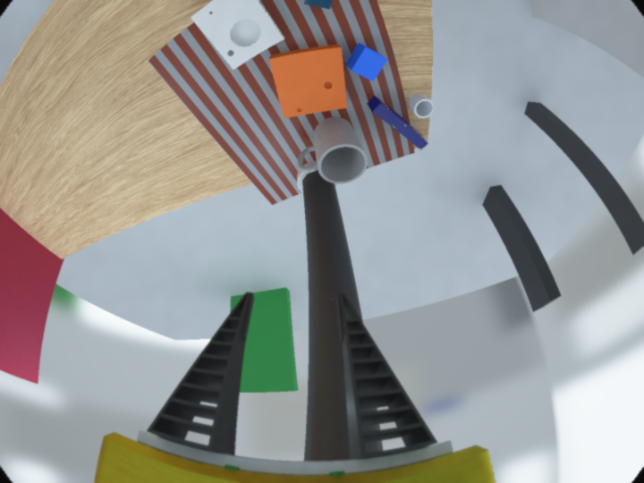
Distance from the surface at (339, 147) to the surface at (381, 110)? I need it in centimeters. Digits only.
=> 11.0
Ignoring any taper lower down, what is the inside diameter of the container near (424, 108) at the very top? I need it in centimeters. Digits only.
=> 3.3
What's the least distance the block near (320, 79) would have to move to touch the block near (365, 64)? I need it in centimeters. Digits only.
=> 0.9
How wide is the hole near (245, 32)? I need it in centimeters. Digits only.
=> 4.5
